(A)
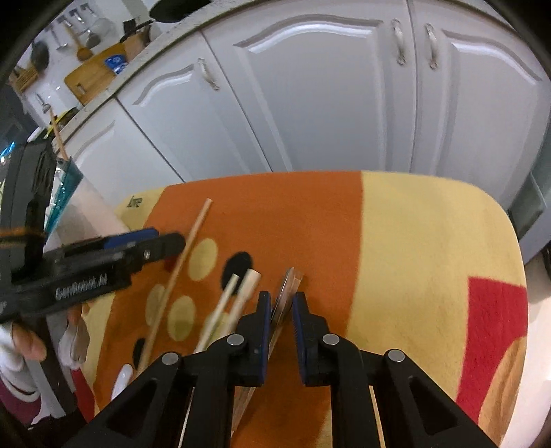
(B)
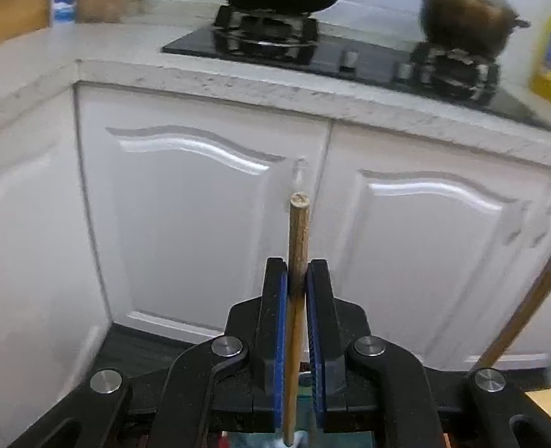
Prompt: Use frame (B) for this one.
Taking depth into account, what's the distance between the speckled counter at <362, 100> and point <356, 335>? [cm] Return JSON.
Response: {"result_cm": 50.8}

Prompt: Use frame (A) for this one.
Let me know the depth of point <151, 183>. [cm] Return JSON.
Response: {"result_cm": 73.1}

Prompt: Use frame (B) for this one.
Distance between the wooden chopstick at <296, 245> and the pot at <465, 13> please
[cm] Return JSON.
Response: {"result_cm": 79.4}

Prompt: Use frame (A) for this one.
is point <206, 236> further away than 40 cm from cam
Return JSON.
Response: {"result": false}

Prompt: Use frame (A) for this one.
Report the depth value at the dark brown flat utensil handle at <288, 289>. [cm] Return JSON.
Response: {"result_cm": 13.2}

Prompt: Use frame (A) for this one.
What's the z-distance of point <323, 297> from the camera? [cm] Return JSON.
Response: {"result_cm": 13.3}

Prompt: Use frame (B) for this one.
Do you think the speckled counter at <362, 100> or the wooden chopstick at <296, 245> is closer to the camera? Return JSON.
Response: {"result": "wooden chopstick"}

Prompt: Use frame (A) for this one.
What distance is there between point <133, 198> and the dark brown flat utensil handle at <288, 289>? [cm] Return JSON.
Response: {"result_cm": 33.7}

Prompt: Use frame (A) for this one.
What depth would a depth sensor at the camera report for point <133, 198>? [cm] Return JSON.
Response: {"result_cm": 30.9}

